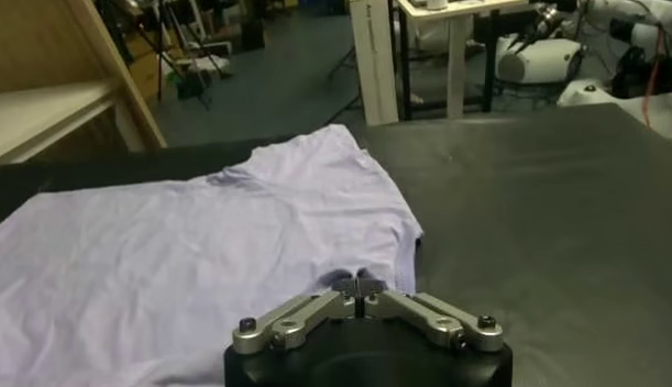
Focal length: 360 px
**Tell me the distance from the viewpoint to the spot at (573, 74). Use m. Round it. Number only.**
2.4

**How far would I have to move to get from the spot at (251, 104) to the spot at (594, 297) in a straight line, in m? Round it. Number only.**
3.2

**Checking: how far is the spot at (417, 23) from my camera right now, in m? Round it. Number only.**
1.2

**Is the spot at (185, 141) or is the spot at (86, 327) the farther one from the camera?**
spot at (185, 141)

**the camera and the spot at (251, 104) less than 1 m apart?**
No.

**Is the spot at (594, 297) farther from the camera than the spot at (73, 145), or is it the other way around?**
spot at (73, 145)

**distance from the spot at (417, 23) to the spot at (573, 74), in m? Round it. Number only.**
1.9

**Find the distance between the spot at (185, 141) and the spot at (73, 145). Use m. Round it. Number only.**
1.4

